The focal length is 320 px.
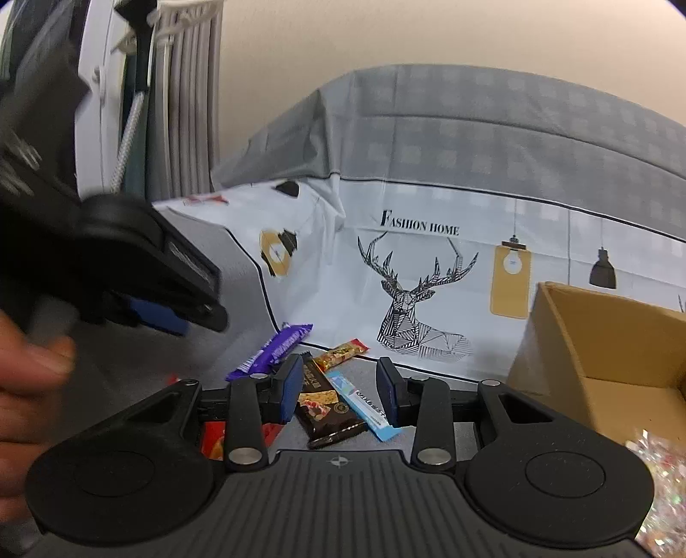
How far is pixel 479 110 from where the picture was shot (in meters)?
0.46

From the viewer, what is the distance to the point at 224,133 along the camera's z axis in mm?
853

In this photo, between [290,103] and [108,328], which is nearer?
[108,328]

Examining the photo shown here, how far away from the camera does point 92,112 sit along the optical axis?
2.083 feet

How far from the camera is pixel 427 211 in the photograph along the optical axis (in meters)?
0.49

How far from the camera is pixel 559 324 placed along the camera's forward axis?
0.20 meters

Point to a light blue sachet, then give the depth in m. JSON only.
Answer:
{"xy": [365, 401], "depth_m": 0.302}

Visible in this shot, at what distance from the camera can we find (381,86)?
510 mm

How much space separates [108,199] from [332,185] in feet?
1.48

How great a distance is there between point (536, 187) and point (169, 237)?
0.53 m

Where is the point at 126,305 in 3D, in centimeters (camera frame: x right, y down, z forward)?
(-14.8, 1.2, 18.5)

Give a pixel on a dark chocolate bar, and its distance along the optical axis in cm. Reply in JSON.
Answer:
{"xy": [324, 408], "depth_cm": 28.0}

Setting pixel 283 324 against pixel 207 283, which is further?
pixel 283 324

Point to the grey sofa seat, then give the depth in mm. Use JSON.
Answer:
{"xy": [450, 413], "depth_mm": 74}

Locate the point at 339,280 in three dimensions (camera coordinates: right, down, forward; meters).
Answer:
(-0.002, -0.012, 0.501)

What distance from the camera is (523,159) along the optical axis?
0.44m

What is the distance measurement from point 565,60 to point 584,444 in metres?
0.82

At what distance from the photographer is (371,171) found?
531 mm

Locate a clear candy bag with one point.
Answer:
[660, 485]

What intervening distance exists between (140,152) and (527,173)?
82.1 cm

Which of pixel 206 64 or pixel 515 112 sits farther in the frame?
pixel 206 64
